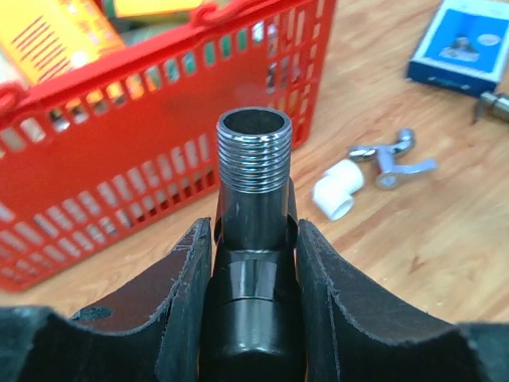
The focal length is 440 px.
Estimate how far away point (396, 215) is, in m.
0.474
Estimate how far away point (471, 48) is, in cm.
59.4
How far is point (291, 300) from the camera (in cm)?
11.6
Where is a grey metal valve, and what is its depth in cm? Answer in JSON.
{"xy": [394, 172], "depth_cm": 47.5}
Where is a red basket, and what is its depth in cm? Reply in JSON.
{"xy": [90, 172], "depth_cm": 37.3}
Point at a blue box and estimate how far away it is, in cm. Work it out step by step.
Position in the image: (457, 62)
Edges: (428, 29), (508, 56)
Size in the image = sqrt((508 - 428)**2 + (56 - 29)**2) = 84 px
True size ~ 11.3 cm
Distance from the camera = focal length * true size / size in the image = 440 * 11.3 / 84 = 59.2 cm
